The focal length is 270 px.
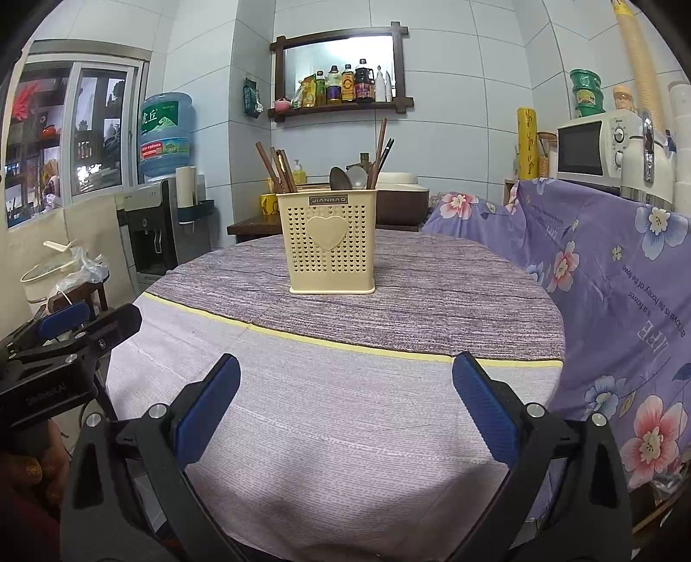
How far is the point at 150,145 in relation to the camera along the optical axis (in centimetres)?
79.0

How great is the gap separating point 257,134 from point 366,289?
3.925 feet

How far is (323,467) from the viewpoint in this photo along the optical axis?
0.147 meters

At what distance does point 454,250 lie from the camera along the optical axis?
580 mm

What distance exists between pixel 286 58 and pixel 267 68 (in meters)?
0.132

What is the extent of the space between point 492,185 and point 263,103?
1.296m

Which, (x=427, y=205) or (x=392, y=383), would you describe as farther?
(x=427, y=205)

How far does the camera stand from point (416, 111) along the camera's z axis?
3.675 feet

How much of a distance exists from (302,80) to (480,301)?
1.381 meters

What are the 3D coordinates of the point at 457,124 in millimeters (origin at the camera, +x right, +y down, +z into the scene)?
(566, -782, 1097)

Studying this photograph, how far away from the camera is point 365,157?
1.195m

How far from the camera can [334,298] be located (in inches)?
15.23

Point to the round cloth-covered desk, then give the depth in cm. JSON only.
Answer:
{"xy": [346, 424], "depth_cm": 18.3}

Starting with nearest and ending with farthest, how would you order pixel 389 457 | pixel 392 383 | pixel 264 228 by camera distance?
pixel 389 457 → pixel 392 383 → pixel 264 228

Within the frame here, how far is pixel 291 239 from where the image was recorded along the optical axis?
37.6cm

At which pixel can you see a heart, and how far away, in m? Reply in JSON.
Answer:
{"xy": [331, 242], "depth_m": 0.372}

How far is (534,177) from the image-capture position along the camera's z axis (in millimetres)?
913

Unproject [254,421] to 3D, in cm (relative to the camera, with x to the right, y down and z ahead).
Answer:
(-7.4, 11.5, 18.4)

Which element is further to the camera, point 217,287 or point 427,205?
point 427,205
